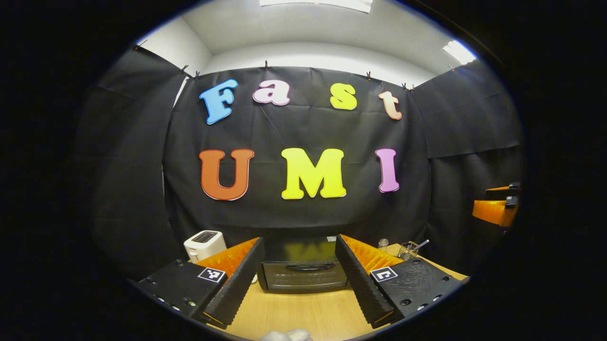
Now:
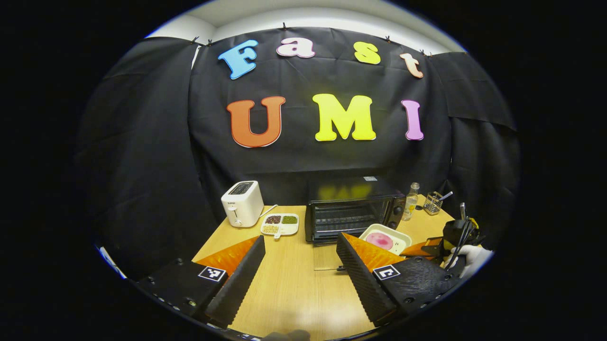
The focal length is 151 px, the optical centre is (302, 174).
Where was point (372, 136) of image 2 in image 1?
[342, 193]
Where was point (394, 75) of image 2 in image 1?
[370, 121]
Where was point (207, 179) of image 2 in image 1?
[177, 220]
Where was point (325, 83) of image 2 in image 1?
[296, 135]
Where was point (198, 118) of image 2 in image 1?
[173, 160]
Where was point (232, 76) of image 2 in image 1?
[208, 121]
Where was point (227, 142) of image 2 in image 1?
[196, 191]
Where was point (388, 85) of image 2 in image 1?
[363, 134]
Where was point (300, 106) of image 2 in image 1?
[269, 162]
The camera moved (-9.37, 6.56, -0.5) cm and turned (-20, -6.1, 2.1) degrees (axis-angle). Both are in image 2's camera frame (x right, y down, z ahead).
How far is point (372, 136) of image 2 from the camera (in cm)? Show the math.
Same point in image 1: (342, 193)
Lens distortion: too large to triangulate
Depth ~ 77.0 cm
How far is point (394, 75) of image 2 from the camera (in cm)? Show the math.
Same point in image 1: (370, 121)
Lens distortion: too large to triangulate
Depth ~ 62.6 cm
